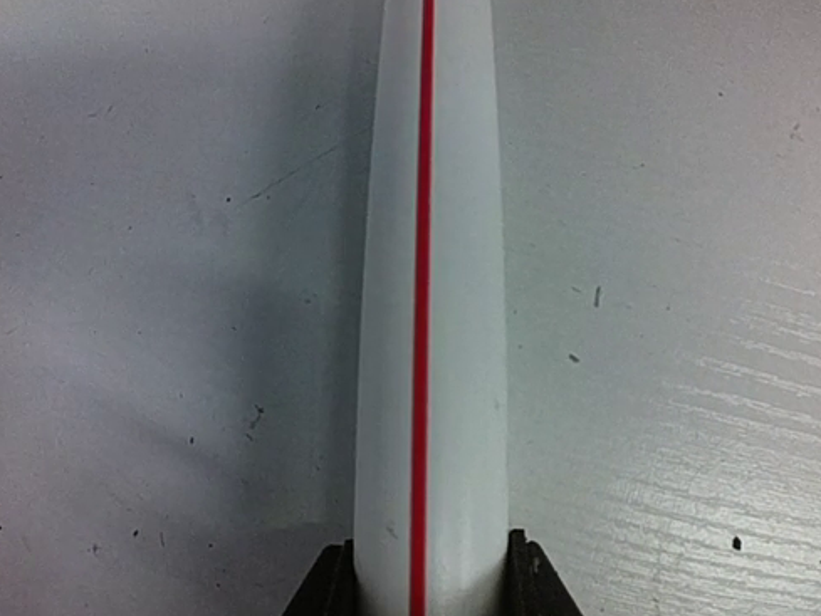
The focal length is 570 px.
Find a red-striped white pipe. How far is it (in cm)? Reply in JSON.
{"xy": [430, 470], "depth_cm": 8.8}
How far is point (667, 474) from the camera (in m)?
0.10
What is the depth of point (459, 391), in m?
0.10
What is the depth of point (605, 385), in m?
0.10
